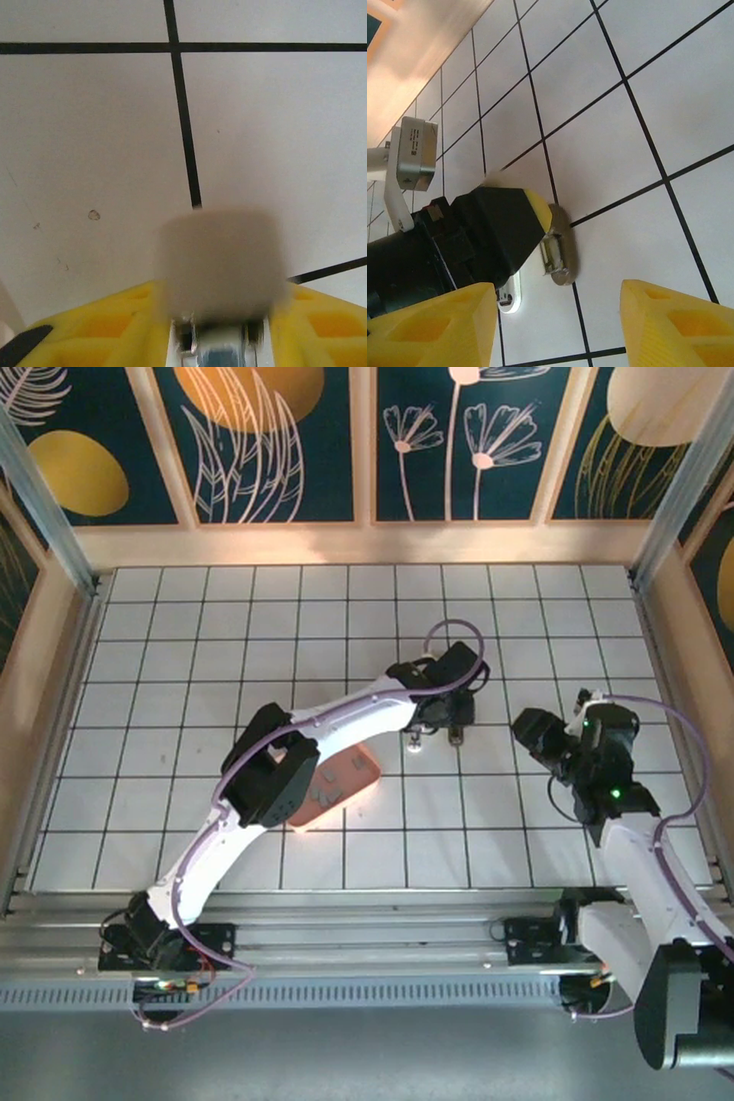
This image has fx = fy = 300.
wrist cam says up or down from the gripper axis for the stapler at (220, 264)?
up
